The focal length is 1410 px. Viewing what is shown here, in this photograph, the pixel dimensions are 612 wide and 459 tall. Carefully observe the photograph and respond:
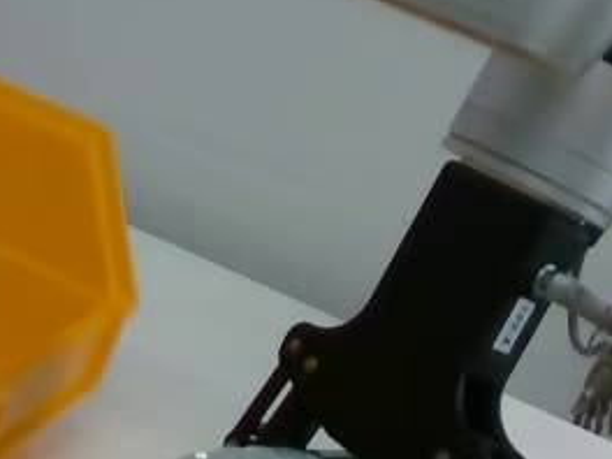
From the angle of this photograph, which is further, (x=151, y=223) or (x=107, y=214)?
(x=151, y=223)

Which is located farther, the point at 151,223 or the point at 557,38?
the point at 151,223

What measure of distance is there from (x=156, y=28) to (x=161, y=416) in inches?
13.22

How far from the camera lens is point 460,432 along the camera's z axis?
17.72 inches

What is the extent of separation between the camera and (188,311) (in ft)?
2.473

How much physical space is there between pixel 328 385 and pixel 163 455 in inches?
4.87

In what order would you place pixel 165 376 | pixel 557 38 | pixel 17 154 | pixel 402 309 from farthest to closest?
pixel 165 376 → pixel 17 154 → pixel 402 309 → pixel 557 38

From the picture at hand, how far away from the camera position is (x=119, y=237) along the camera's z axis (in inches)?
21.39

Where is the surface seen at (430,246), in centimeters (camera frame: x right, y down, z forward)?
(4.0, 0.6, 46.8)

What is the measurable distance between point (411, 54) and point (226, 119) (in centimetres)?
12.0

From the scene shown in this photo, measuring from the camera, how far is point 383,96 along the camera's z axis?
2.809 feet

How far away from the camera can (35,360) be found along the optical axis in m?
0.457

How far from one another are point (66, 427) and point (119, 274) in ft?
0.231

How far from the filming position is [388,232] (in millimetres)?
869

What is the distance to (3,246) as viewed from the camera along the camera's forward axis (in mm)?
544

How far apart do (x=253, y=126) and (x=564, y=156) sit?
441mm

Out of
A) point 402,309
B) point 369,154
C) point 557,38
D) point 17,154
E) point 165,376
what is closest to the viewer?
point 557,38

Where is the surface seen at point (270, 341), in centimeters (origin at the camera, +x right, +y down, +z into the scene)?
(-1.9, 6.0, 76.0)

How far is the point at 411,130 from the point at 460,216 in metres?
0.398

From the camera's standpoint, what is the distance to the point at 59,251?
0.540 metres

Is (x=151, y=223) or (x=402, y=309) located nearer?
(x=402, y=309)

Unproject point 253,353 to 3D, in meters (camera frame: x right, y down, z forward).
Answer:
(-0.027, 0.064, 0.730)

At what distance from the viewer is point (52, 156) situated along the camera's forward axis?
1.751 ft
